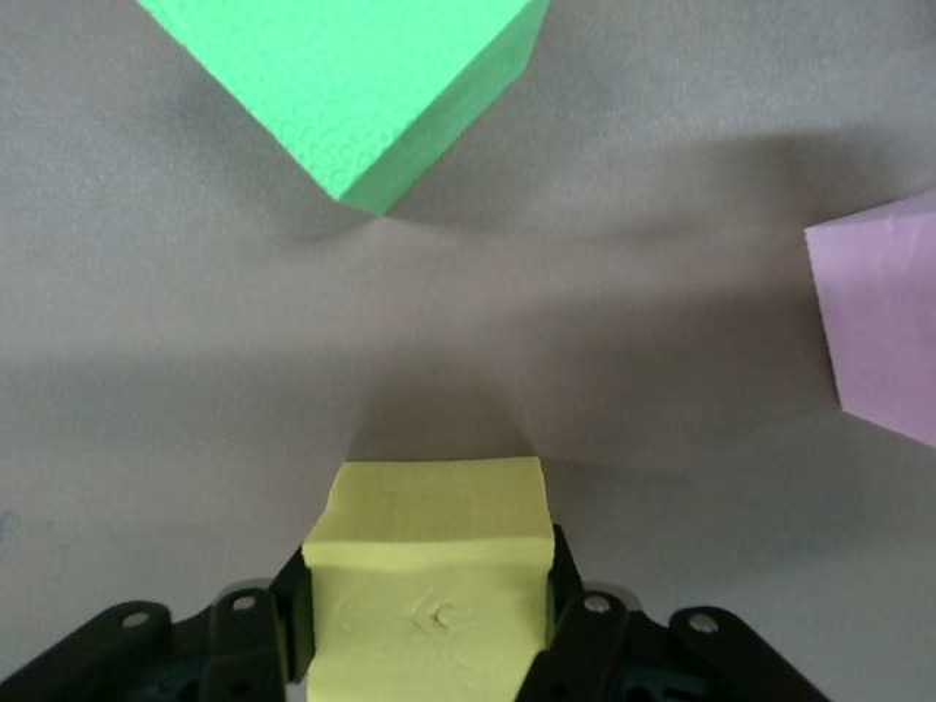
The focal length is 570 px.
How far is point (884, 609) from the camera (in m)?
0.193
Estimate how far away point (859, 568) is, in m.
0.190
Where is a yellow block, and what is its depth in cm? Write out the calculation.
Location: (427, 556)
Edges: (313, 585), (545, 578)
Apparent size = sqrt((545 - 313)^2 + (585 - 578)^2) = 232 px
Actual size: about 5.1 cm
Depth = focal length * actual size / apparent size = 570 * 5.1 / 232 = 12.5 cm
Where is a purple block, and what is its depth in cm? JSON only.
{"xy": [872, 256], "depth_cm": 14.1}
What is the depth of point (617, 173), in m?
0.165
